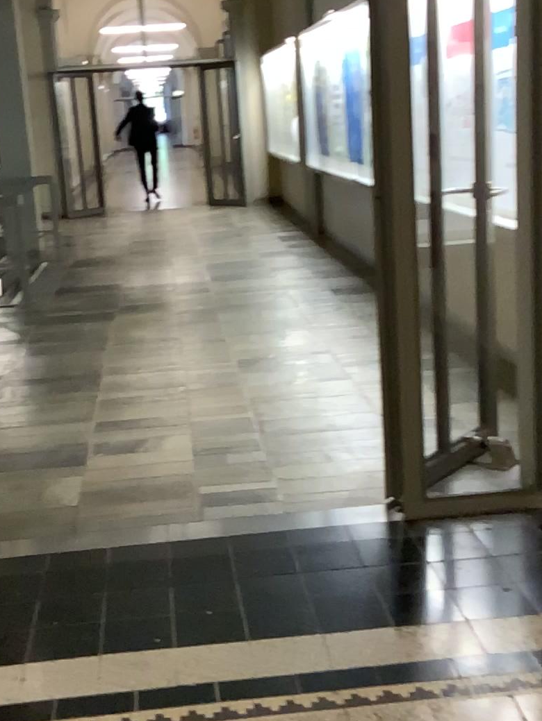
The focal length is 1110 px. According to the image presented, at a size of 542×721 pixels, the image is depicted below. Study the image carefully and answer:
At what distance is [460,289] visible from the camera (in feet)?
13.4

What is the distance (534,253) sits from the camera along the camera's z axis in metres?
3.92

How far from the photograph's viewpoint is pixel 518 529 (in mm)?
3653

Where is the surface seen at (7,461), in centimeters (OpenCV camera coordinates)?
(-111, 43, 465)

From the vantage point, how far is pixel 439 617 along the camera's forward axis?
3089mm

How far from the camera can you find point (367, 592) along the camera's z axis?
3280 millimetres

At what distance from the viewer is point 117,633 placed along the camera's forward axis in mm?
3111

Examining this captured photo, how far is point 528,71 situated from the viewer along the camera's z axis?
3774mm

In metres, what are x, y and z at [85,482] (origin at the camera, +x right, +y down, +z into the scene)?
(-0.73, 0.48, 4.37)

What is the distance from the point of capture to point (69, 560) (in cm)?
362

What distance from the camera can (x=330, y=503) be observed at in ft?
13.1
